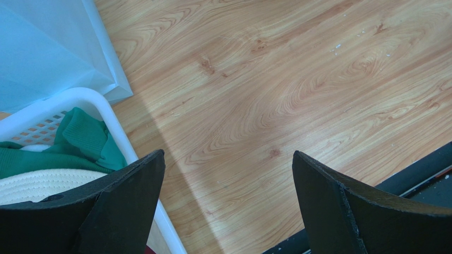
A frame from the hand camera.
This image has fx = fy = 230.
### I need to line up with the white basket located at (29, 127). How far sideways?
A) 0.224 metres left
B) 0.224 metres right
A) 0.224 metres left

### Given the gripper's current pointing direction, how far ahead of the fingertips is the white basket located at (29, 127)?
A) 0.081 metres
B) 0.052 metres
A) 0.081 metres

